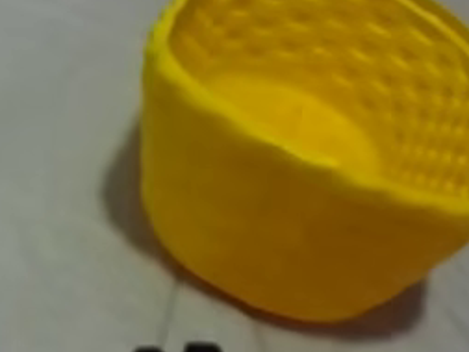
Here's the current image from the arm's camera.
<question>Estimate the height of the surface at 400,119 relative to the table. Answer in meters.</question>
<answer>0.03</answer>
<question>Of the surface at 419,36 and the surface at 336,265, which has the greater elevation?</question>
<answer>surface at 419,36</answer>
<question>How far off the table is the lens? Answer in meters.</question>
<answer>0.26</answer>
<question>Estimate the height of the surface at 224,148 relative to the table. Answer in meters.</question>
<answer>0.09</answer>
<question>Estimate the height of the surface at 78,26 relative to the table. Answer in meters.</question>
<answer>0.00</answer>
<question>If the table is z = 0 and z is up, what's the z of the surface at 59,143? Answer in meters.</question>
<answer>0.00</answer>
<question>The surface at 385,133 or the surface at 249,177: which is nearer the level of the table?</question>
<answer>surface at 385,133</answer>
